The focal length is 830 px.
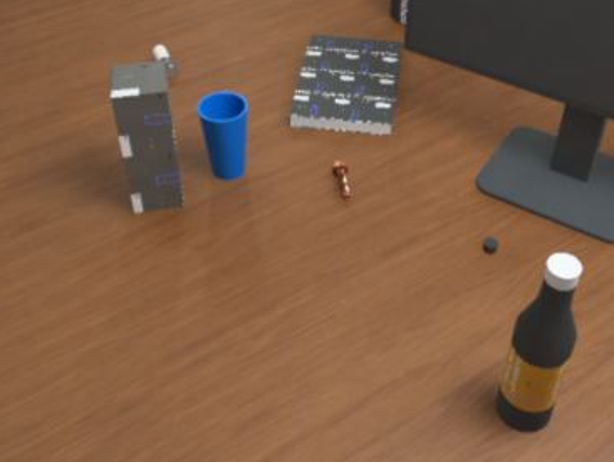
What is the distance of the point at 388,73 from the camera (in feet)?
4.36

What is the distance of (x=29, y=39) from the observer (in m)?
1.45

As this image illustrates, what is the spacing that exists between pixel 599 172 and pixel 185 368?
64.2cm

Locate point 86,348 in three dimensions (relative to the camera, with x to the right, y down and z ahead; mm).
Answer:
(-255, 135, 980)

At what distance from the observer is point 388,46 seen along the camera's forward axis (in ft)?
4.54

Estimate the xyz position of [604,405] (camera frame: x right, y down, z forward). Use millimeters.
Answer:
(327, 191, 915)

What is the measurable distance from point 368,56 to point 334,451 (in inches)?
28.04

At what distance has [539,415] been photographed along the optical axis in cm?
87.1

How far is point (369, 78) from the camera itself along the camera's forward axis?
4.330 ft

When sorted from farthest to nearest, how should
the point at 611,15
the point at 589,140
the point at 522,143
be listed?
the point at 522,143 → the point at 589,140 → the point at 611,15

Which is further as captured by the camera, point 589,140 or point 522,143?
point 522,143

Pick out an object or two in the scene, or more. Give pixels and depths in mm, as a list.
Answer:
- cup [225, 133]: 1111 mm
- book [348, 84]: 1307 mm
- bottle [541, 350]: 796 mm

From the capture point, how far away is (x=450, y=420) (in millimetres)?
905

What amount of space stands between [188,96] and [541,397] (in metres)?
0.75

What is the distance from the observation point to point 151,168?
108.7 cm

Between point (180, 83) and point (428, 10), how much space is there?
448mm

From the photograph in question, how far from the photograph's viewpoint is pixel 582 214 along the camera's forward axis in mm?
1111
